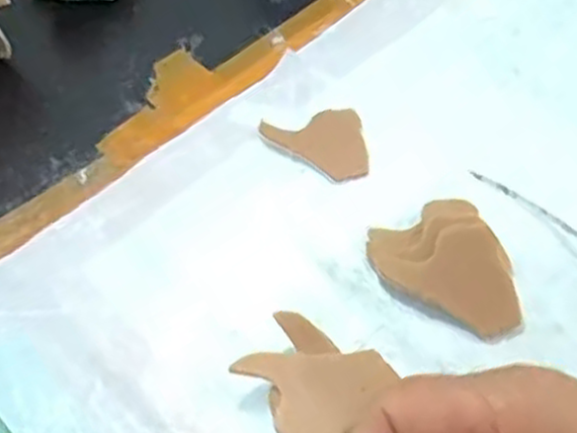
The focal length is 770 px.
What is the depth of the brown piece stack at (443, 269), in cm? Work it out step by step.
Opposite edges: (429, 202), (491, 339)
Real span ≈ 7.3 cm
Span in the image = √((491 − 429)² + (339 − 202)²) = 150 px
Distance from the camera = focal length × real span / span in the image = 770 × 7.3 / 150 = 37.5 cm
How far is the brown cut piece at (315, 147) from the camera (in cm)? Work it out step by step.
Opposite edges: (262, 138), (364, 138)
Real span ≈ 5.8 cm
Span in the image = 364 − 262 = 102 px
Distance from the camera = focal length × real span / span in the image = 770 × 5.8 / 102 = 43.8 cm
